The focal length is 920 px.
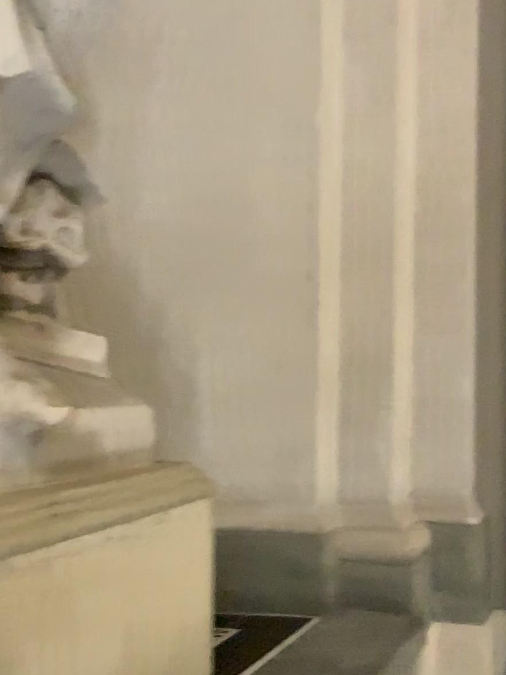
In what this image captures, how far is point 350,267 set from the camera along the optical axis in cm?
284

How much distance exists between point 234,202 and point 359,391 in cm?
69

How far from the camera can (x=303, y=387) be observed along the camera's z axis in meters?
2.67

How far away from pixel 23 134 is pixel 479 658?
2.21m

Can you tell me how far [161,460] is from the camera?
8.61 feet

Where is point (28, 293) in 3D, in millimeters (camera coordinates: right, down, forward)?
(-431, -85, 1799)

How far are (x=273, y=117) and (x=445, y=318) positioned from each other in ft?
2.78

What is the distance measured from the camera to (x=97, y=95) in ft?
8.93

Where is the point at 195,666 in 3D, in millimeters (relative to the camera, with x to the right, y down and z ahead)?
(-119, 688, 1936)

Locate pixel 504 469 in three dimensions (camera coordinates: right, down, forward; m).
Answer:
(0.81, 0.43, 2.94)

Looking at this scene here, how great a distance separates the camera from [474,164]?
3.01m

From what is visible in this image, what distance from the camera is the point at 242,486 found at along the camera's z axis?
2703mm

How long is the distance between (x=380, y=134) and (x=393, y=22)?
0.36 m

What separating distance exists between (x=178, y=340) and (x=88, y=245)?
38 centimetres

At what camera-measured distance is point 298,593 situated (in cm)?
266

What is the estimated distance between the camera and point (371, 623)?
2517mm

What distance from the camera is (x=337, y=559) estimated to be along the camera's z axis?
2.68m
